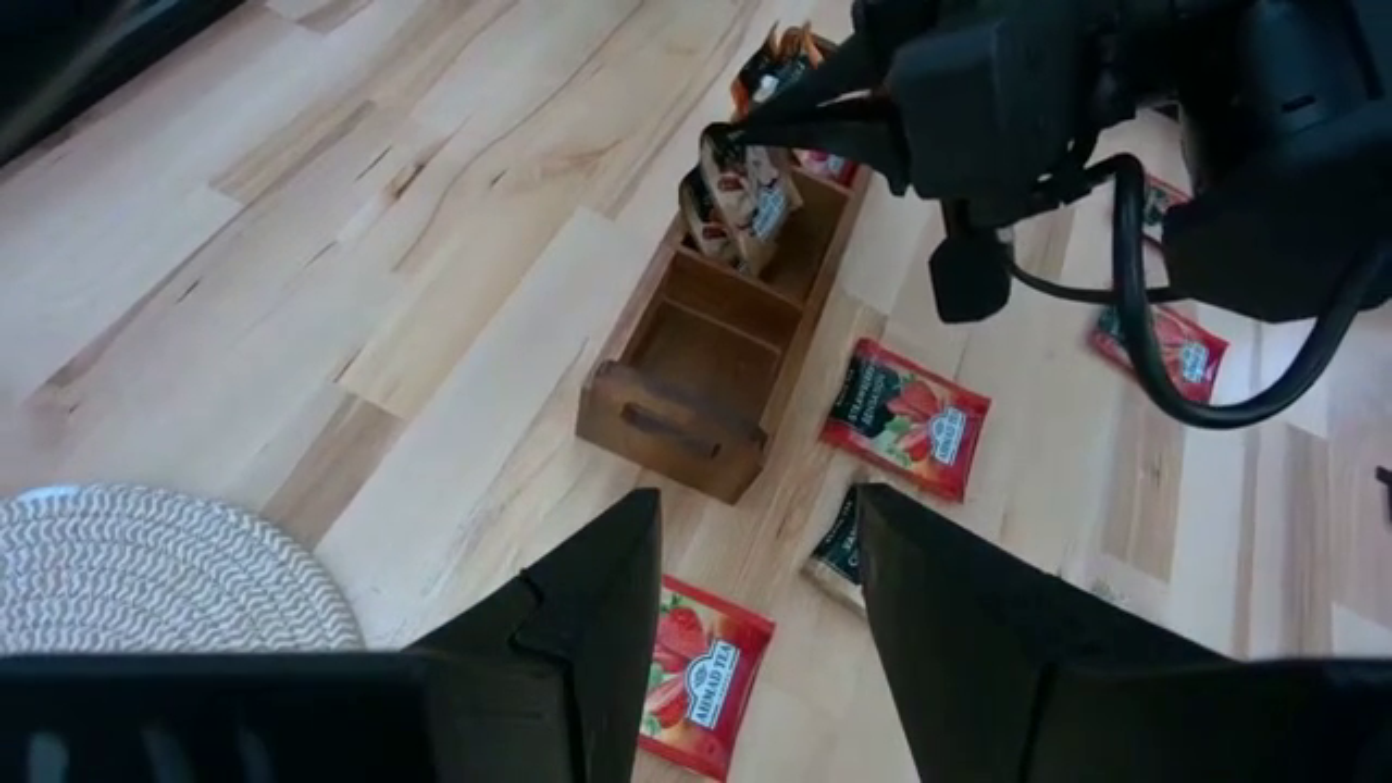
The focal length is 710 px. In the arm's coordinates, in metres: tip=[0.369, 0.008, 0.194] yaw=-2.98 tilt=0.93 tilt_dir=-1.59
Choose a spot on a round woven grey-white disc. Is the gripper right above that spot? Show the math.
Round woven grey-white disc: pixel (146, 568)
Going straight down, the gripper lands at: (609, 710)
Offset right in the picture: about -0.172 m
Offset up in the picture: about 0.039 m
Picture right, in the arm's axes = (cos(yaw), sin(yaw)) = (cos(-2.98), sin(-2.98)) = (-0.987, -0.161)
Picture up, in the arm's axes = (-sin(yaw), cos(yaw)) = (0.161, -0.987)
Move = offset right * picture right + offset up * picture up = -0.172 * (-0.987, -0.161) + 0.039 * (0.161, -0.987) = (0.176, -0.011) m
Goal = tip + move = (0.369, 0.008) + (0.176, -0.011) = (0.545, -0.003) m
Length of the move = sqrt(0.176^2 + (-0.011)^2) = 0.176 m
Lined up (within 0.02 m)? 0.176 >= 0.02, so no
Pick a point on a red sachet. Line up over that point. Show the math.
Red sachet: pixel (905, 420)
Going straight down, the gripper lands at: (609, 710)
Offset right in the picture: about 0.134 m
Offset up in the picture: about 0.135 m
Picture right, in the arm's axes = (cos(yaw), sin(yaw)) = (cos(-2.98), sin(-2.98)) = (-0.987, -0.161)
Picture up, in the arm's axes = (-sin(yaw), cos(yaw)) = (0.161, -0.987)
Move = offset right * picture right + offset up * picture up = 0.134 * (-0.987, -0.161) + 0.135 * (0.161, -0.987) = (-0.111, -0.155) m
Goal = tip + move = (0.369, 0.008) + (-0.111, -0.155) = (0.258, -0.147) m
Length of the move = sqrt((-0.111)^2 + (-0.155)^2) = 0.191 m
Lined up before moving (within 0.02 m)? 0.191 >= 0.02, so no
